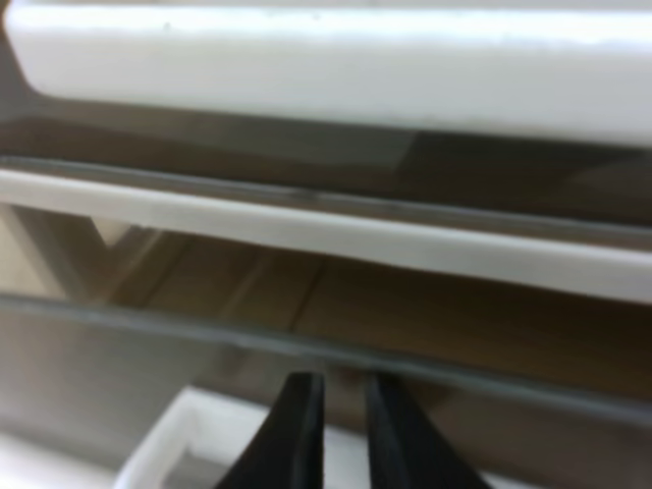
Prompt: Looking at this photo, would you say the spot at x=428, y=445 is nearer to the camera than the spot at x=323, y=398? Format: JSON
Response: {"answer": true}

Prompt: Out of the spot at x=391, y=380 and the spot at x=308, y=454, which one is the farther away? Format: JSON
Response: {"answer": "spot at x=391, y=380"}

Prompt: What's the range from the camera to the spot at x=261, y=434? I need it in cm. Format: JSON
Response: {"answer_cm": 9.1}

